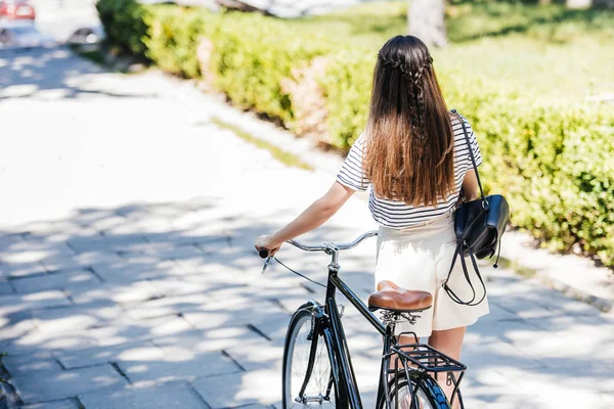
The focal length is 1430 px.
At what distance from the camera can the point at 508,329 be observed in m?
9.27

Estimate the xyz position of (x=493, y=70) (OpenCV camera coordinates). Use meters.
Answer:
(2.80, -2.01, 21.43)

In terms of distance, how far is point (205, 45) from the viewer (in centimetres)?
2354

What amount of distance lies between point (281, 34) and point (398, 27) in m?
11.2

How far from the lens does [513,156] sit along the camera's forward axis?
1201 centimetres

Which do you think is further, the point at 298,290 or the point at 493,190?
the point at 493,190

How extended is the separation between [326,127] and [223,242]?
5.10 metres

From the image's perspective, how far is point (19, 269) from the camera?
36.7 ft

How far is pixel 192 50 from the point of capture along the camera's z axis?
25.2 m

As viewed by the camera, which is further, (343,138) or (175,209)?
(343,138)

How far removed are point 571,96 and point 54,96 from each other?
10168 millimetres

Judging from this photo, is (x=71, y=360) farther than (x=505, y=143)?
No

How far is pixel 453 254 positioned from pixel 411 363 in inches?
28.7

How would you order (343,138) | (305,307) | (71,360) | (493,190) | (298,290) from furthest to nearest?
(343,138)
(493,190)
(298,290)
(71,360)
(305,307)

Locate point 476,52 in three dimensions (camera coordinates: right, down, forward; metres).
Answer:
(2.90, -2.60, 24.52)

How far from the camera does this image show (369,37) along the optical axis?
2928 centimetres

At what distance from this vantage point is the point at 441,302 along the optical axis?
556cm

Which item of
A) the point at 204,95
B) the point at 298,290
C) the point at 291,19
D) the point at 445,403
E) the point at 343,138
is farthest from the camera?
the point at 291,19

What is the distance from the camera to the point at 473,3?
115 ft

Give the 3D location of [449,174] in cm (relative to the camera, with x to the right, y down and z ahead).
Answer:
(53, -11, 531)

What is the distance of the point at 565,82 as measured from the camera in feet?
64.3

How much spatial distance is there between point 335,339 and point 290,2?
4254 cm

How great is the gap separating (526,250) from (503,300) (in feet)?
4.74
